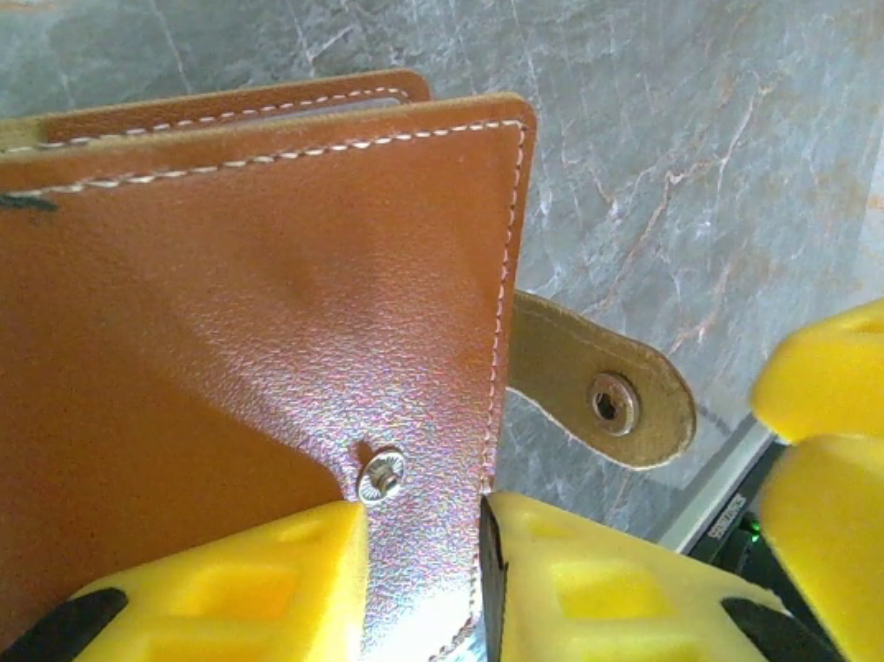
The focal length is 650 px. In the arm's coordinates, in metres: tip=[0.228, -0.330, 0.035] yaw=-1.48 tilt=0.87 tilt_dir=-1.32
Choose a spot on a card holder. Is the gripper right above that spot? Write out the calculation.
Card holder: pixel (188, 340)
Going straight down, the gripper lands at: (395, 517)
Offset right in the image ≈ -0.027 m
Offset up in the image ≈ 0.037 m
Image right, in the arm's axes = (cos(yaw), sin(yaw)) = (cos(-1.48), sin(-1.48)) = (0.091, -0.996)
Image up, in the arm's axes = (-sin(yaw), cos(yaw)) = (0.996, 0.091)
Move = offset right · image right + offset up · image up = -0.027 · (0.091, -0.996) + 0.037 · (0.996, 0.091) = (0.034, 0.030) m
Goal = tip + move = (0.228, -0.330) + (0.034, 0.030) = (0.262, -0.300) m
Distance to move = √(0.034² + 0.030²) = 0.045 m
Lined up (within 0.02 m)? 0.045 ≥ 0.02, so no
